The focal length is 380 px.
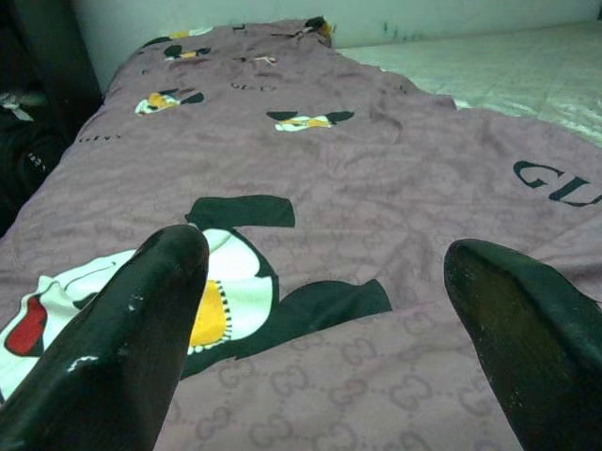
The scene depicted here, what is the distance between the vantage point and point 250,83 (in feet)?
2.698

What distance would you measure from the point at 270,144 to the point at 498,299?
47.2 cm

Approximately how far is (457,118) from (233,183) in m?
0.325

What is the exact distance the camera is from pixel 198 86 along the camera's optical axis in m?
0.825

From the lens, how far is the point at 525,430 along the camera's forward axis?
2.74 inches

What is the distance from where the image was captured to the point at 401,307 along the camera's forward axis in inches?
9.34

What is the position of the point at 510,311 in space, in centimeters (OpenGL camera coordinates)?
(3.9, -1.7, -7.3)

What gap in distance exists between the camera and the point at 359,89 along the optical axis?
72.8cm

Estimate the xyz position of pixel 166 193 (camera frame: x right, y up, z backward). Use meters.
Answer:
(-0.151, 0.035, -0.421)

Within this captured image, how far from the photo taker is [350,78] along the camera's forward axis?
810mm

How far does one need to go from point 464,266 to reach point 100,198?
428 mm

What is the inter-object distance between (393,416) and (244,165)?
366 mm

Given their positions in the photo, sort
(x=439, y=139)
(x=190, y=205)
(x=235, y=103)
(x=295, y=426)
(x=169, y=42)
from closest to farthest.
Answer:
(x=295, y=426) → (x=190, y=205) → (x=439, y=139) → (x=235, y=103) → (x=169, y=42)

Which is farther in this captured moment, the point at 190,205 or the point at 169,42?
the point at 169,42

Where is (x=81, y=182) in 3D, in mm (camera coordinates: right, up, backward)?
(-273, 52, -471)

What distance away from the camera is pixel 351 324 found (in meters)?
0.206

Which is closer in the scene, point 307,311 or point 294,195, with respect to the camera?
point 307,311

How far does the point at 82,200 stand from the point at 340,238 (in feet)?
0.986

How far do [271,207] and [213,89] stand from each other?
52.1 cm

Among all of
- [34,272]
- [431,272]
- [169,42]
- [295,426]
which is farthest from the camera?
[169,42]

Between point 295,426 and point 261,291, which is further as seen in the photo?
point 261,291

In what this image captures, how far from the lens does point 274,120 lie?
0.618 meters

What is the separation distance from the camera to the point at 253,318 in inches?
9.78
